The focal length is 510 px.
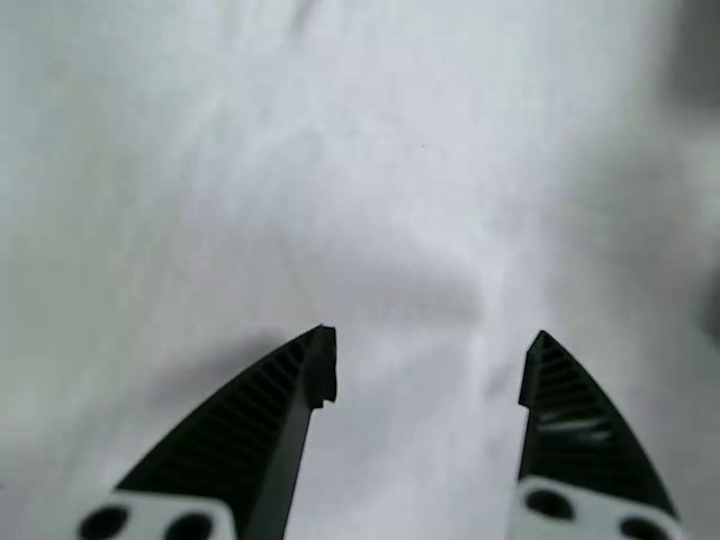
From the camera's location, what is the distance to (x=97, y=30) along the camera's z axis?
13.9 cm

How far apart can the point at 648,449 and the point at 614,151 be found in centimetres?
8.4

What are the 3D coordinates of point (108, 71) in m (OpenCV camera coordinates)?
(-0.068, -0.054, 0.138)

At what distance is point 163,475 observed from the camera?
84 millimetres

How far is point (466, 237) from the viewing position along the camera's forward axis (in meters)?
0.141

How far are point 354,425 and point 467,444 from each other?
0.031m

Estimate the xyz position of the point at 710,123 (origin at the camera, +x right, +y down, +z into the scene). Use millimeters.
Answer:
(102, -42, 147)

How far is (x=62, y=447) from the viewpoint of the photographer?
132 millimetres

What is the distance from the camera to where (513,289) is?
0.141 metres

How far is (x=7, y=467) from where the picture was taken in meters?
0.131

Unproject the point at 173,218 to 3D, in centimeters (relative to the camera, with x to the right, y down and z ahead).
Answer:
(-5.0, -1.4, 13.7)

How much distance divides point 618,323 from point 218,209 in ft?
0.376

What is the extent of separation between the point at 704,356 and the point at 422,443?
0.274 ft

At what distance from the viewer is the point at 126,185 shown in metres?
0.136

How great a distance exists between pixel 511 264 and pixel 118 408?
112mm

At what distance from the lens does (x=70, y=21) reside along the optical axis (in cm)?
13.9

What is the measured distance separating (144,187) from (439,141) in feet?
0.266

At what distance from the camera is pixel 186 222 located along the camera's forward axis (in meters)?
0.137
